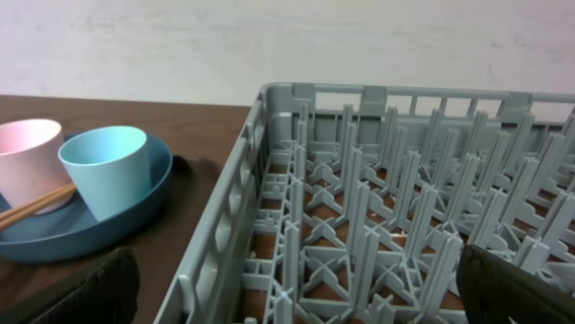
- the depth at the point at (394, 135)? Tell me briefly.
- Seen from the camera, the point at (394, 135) lies at a depth of 43.3 cm.
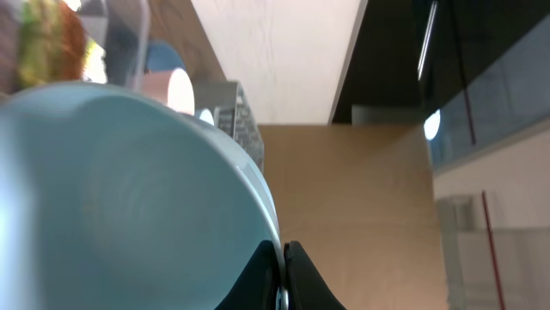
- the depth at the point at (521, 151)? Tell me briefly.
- Seen from the camera, the point at (521, 151) lies at a depth of 208.3 cm.
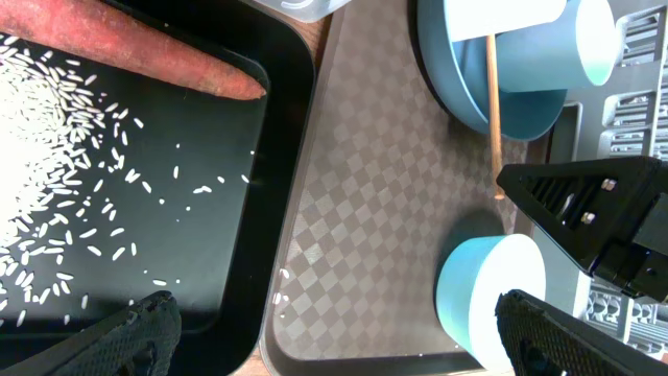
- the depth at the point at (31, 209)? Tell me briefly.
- Seen from the camera, the point at (31, 209) lies at a depth of 15.0 cm.
